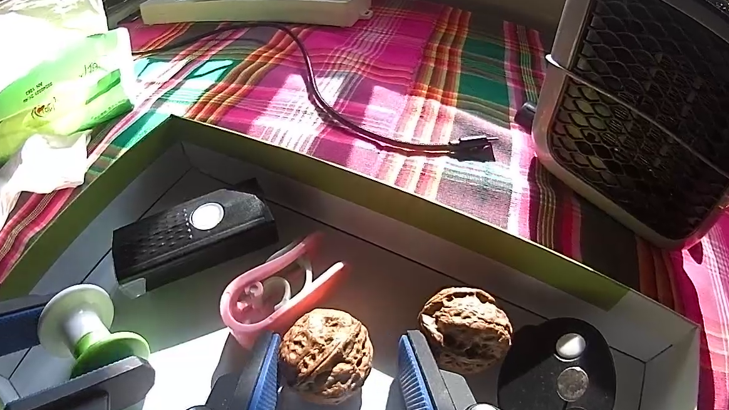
Input: Bucketing x into two bins where bin 0 is the right half, which does the black remote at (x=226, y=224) fall in, column 1 or column 0?
Output: Column 1
Input: Pushing the pink clip from its left side in the image, would it travel toward the middle or the edge of the photo?
Output: The middle
Input: With a gradient filter shading the lower part of the frame, which of the pink clip or the black remote receives heavier shading?
Output: The pink clip
